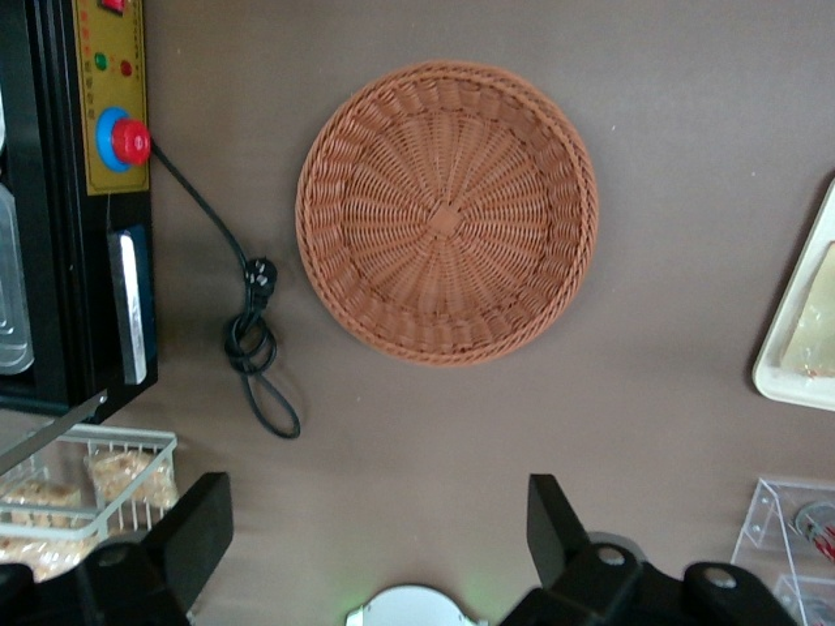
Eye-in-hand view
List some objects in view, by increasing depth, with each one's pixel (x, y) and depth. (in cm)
1. black machine: [77, 303], 46.0 cm
2. white wire basket: [98, 518], 49.3 cm
3. clear plastic packet: [47, 558], 50.2 cm
4. round wicker basket: [446, 211], 52.8 cm
5. packaged bread: [31, 492], 55.6 cm
6. white tray: [775, 382], 56.6 cm
7. packaged bread: [111, 472], 61.3 cm
8. clear acrylic box: [769, 544], 63.5 cm

